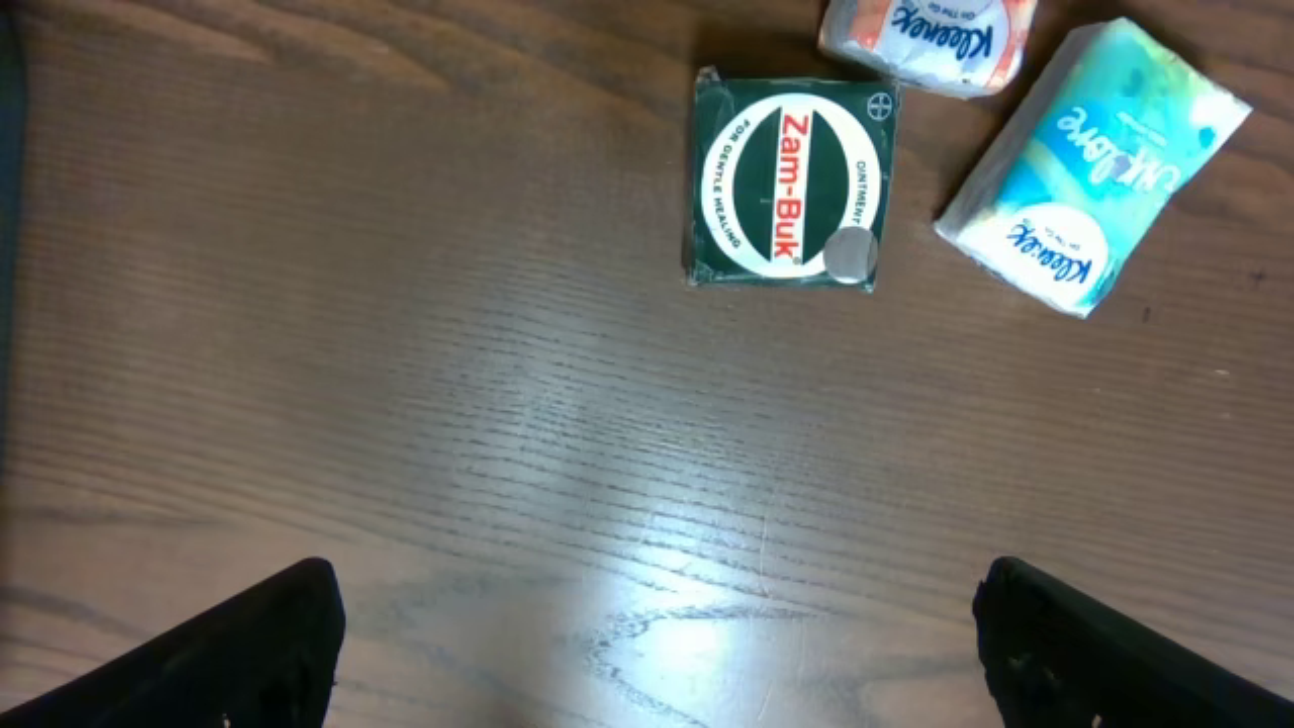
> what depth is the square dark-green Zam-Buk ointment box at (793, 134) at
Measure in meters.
0.198 meters.
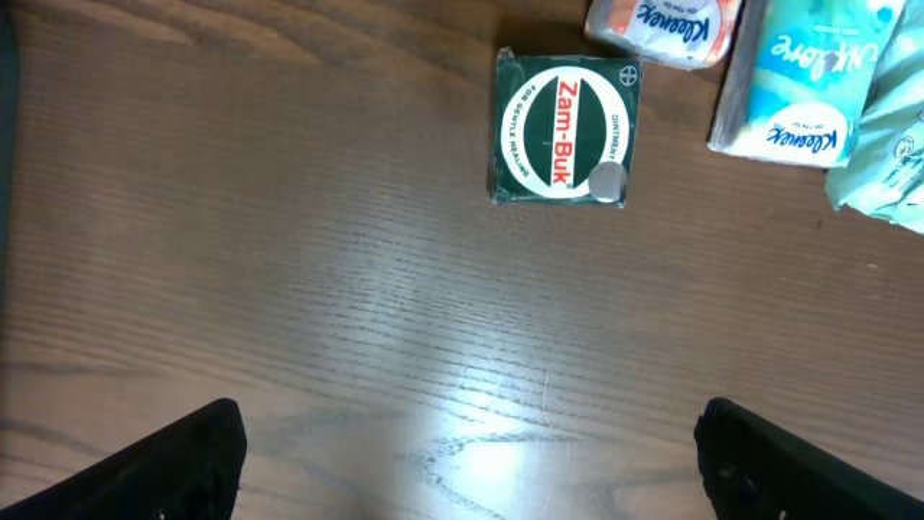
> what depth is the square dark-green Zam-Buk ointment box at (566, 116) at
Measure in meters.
0.200 meters.
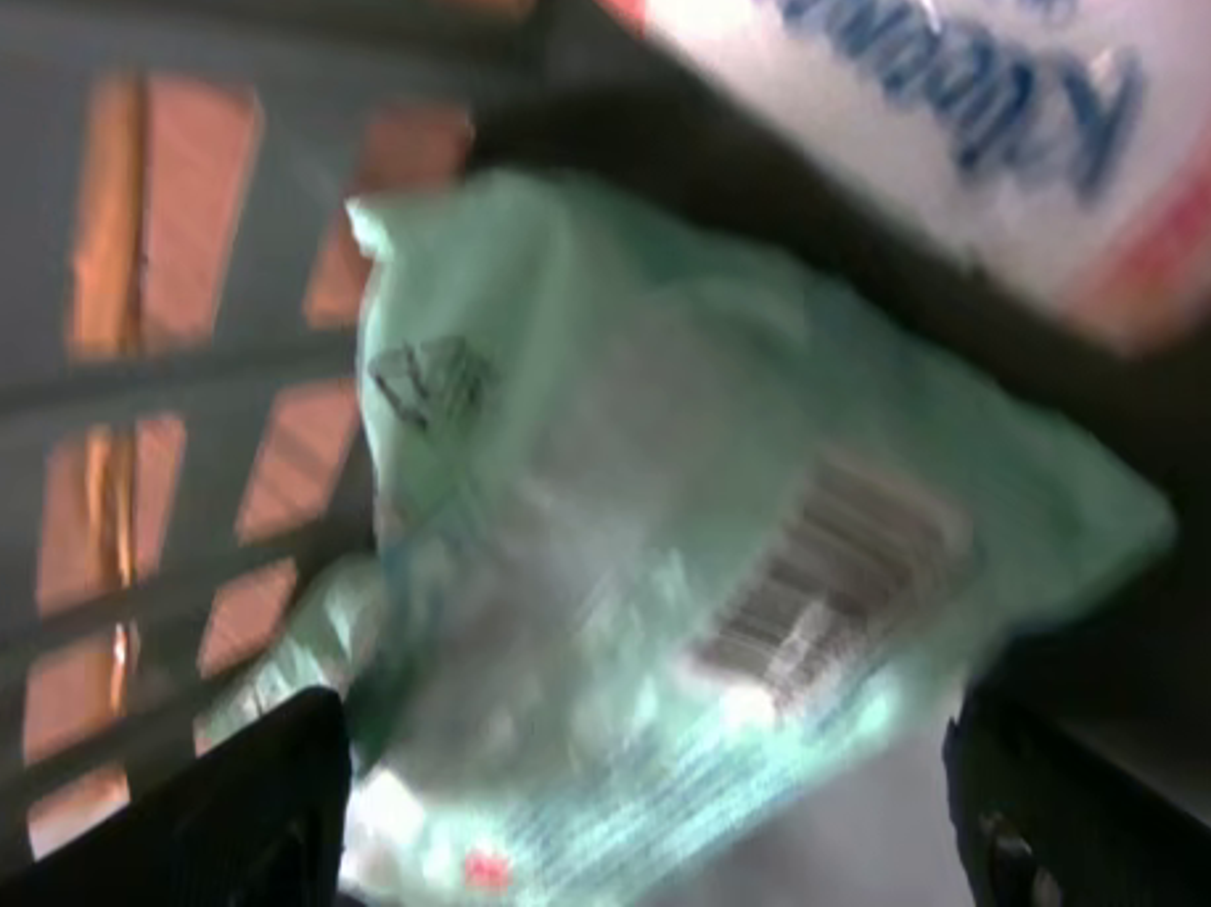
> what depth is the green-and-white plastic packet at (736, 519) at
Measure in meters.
0.076 meters.
